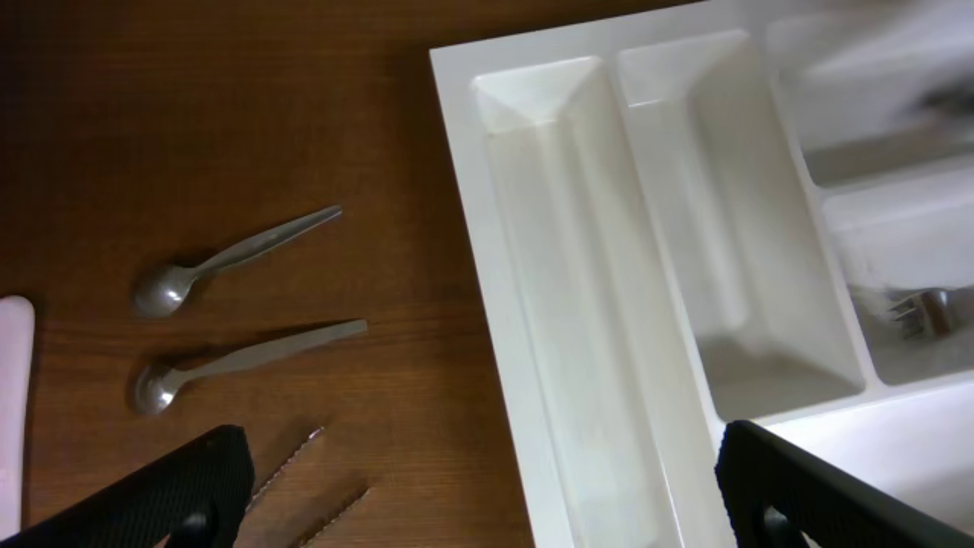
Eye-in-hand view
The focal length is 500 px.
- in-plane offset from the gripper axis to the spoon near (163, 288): 18.2 cm left, 5.5 cm down
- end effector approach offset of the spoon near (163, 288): 17.2 cm
